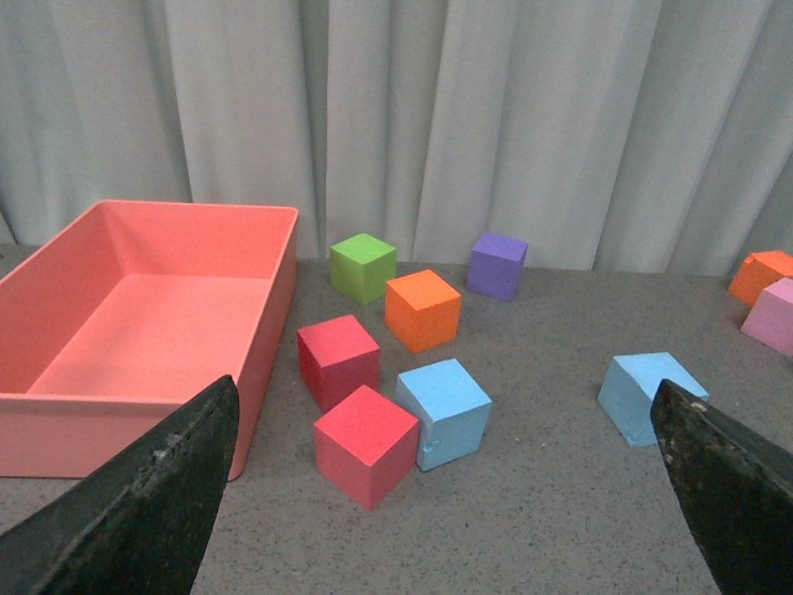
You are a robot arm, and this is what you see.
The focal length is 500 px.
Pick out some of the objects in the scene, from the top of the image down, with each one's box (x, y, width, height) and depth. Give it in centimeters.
- gray curtain: [0, 0, 793, 275]; 64.1 cm
- pink plastic bin: [0, 201, 299, 279]; 58.3 cm
- purple cube: [466, 233, 62, 68]; 61.7 cm
- green cube: [331, 233, 65, 72]; 58.6 cm
- orange cube: [729, 250, 64, 56]; 65.0 cm
- orange cube: [385, 269, 76, 84]; 51.9 cm
- pink cube: [741, 278, 52, 79]; 58.8 cm
- red cube: [297, 315, 83, 98]; 44.4 cm
- light blue cube: [598, 352, 111, 94]; 44.8 cm
- light blue cube: [395, 358, 97, 113]; 39.4 cm
- red cube: [313, 386, 107, 123]; 36.2 cm

